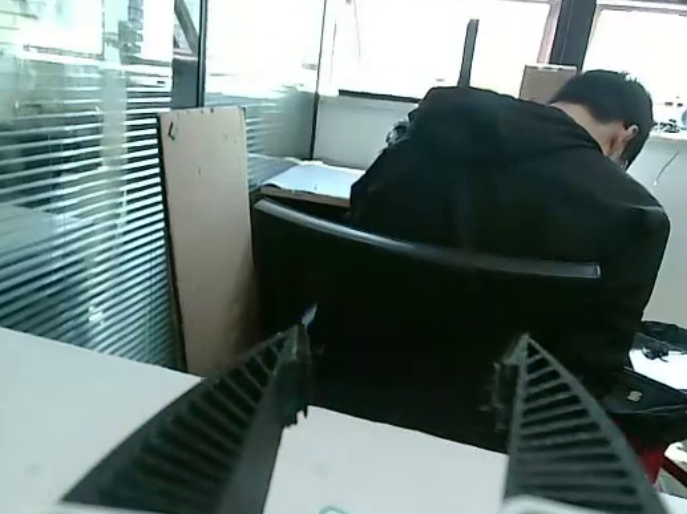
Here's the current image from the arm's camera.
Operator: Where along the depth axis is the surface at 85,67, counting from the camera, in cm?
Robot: 109.7
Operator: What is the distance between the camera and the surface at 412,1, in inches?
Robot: 84.0
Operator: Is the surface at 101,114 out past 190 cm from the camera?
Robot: nope
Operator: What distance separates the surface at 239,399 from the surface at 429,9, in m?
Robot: 2.240
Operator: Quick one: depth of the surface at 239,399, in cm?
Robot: 10.8
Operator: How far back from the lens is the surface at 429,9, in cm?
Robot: 213.0
